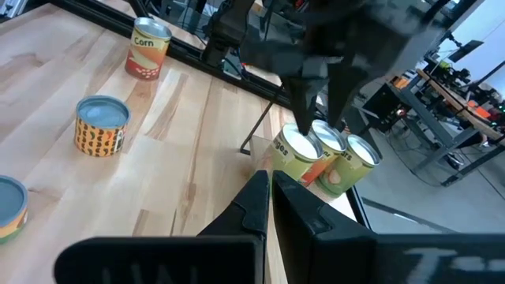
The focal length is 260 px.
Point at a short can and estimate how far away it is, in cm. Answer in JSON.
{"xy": [13, 190], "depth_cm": 25.3}
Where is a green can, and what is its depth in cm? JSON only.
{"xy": [358, 160], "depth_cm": 41.3}
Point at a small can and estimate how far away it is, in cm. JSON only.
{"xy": [104, 115], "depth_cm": 33.9}
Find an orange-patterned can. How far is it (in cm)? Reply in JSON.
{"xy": [332, 140], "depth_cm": 40.5}
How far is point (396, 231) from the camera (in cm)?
204.7
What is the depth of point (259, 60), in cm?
20.2
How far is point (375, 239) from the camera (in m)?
0.04
